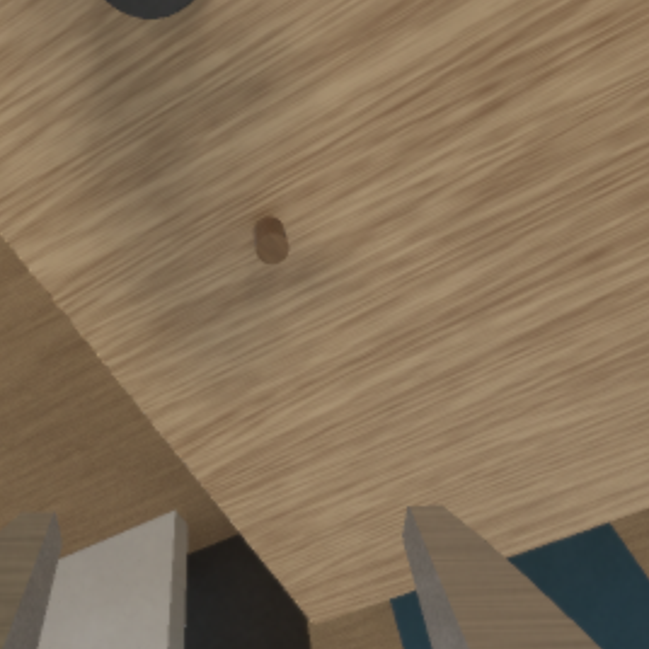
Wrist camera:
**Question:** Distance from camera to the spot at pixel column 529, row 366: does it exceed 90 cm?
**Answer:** No

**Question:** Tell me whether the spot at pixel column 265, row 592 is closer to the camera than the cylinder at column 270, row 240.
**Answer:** No

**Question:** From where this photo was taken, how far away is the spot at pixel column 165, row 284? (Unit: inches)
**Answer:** 16 in.

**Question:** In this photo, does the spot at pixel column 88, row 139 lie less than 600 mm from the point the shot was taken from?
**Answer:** Yes

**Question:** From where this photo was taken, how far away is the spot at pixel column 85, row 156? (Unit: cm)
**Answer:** That's 36 cm.

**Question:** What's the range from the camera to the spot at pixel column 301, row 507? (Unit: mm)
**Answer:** About 526 mm from the camera.

